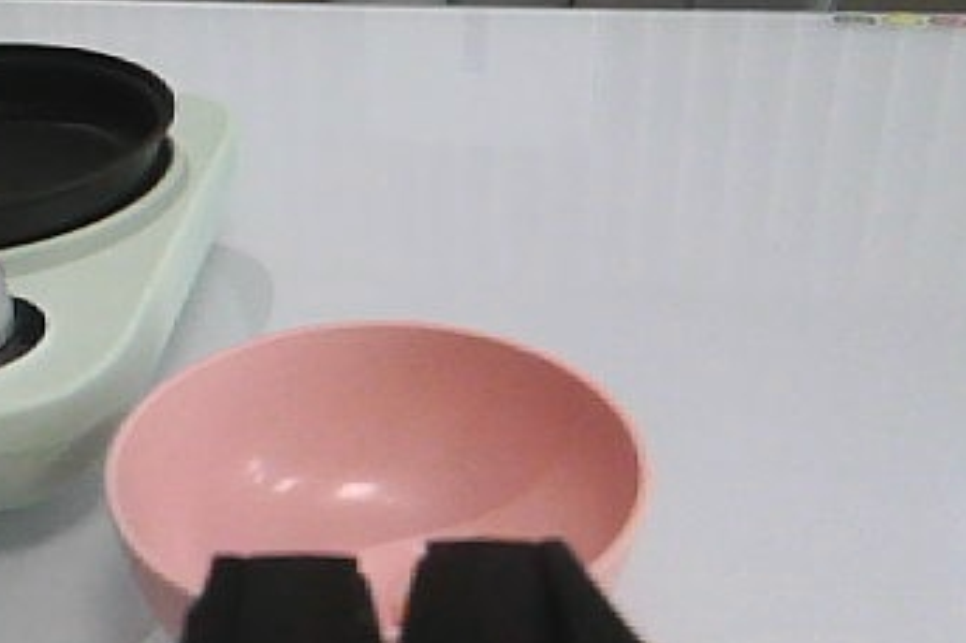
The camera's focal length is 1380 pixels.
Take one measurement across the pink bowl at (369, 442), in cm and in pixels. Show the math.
Actual size ≈ 13.0 cm
Edge pixels: (108, 480), (644, 480)
Apparent size = 644 - 108 = 536 px
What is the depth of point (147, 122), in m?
0.518
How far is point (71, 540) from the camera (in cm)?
40.4
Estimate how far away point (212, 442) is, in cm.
37.5
